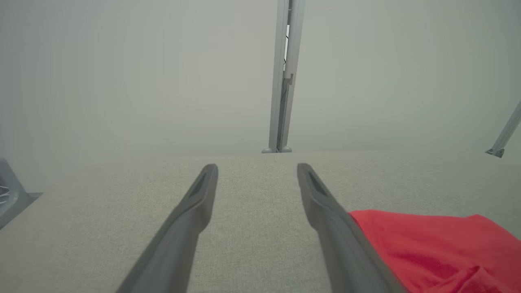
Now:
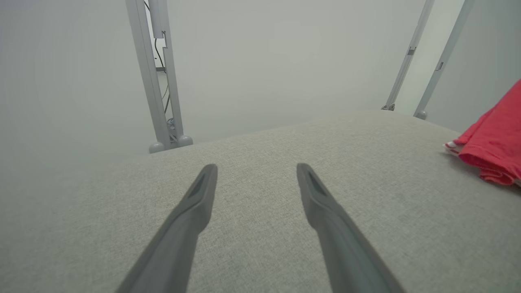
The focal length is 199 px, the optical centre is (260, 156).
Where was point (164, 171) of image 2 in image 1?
[293, 162]
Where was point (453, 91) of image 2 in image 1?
out of view
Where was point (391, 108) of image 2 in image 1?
[499, 153]
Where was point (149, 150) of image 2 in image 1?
[262, 152]
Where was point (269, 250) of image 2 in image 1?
[357, 208]
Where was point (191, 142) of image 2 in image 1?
[290, 151]
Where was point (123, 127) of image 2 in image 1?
[251, 133]
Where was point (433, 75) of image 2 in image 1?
out of view
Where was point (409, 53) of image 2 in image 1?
out of view
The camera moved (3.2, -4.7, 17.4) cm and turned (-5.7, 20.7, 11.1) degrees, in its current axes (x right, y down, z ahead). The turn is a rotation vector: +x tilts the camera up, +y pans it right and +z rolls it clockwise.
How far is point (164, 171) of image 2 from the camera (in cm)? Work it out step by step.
Match in image 1: (293, 162)
Lens distortion: small
With the camera's turn undone = (293, 162) rotated by (5.7, -20.7, -11.1) degrees = (219, 143)
Disparity in x = 219 - 164 = 55 px
Pixels from centre = 219 - 260 = -41 px
Depth = (focal length * move right - pixels from centre * move ahead) / disparity = (199 * 3.2 - (-41) * 17.4) / 55 = (636.8 - (-713.4)) / 55 = 1350.2 / 55 = 24.5 cm
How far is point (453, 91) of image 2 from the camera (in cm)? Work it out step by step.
Match in image 1: out of view, so can't triangulate
Depth ~ 80.3 cm
